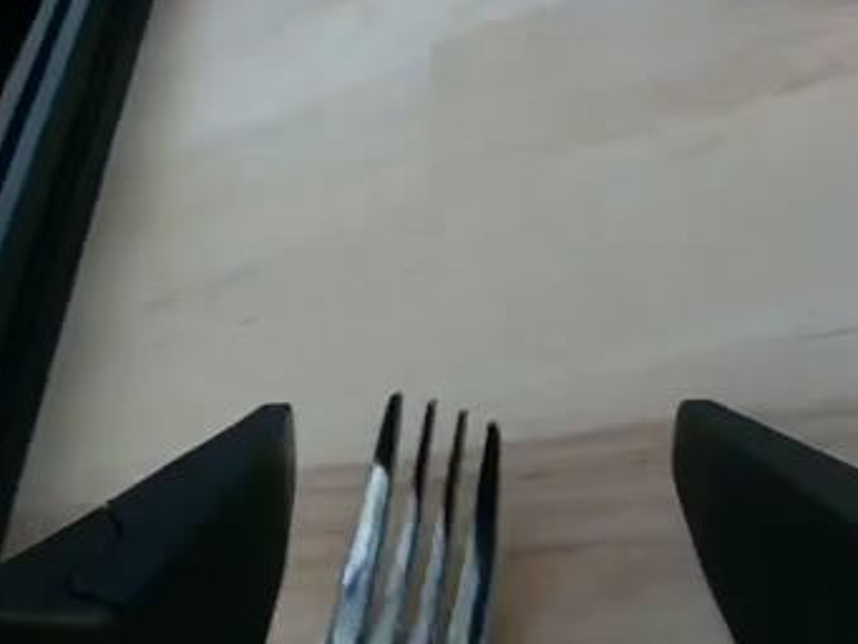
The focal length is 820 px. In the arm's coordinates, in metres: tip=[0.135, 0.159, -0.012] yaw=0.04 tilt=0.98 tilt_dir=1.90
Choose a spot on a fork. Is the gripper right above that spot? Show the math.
Fork: pixel (411, 592)
Spot straight below the gripper: (510, 464)
Offset right in the image ~ -0.015 m
Offset up in the image ~ -0.016 m
Image right, in the arm's axes = (cos(yaw), sin(yaw)) = (cos(0.04), sin(0.04)) = (0.999, 0.040)
Image up, in the arm's axes = (-sin(yaw), cos(yaw)) = (-0.040, 0.999)
Move = offset right * image right + offset up * image up = -0.015 * (0.999, 0.040) + (-0.016) * (-0.040, 0.999) = (-0.014, -0.017) m
Goal = tip + move = (0.135, 0.159) + (-0.014, -0.017) = (0.121, 0.142) m
Distance to move = sqrt((-0.014)**2 + (-0.017)**2) = 0.022 m
Lined up (within 0.02 m)? 0.022 >= 0.02, so no
